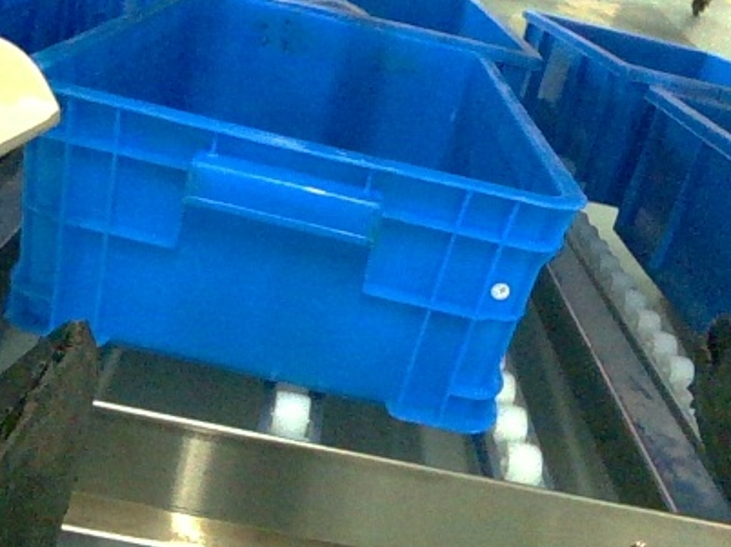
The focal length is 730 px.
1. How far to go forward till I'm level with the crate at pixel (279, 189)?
about 24.0 cm
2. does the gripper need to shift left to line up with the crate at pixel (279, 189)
yep
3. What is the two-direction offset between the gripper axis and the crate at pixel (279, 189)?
left by 3.4 cm and down by 11.9 cm
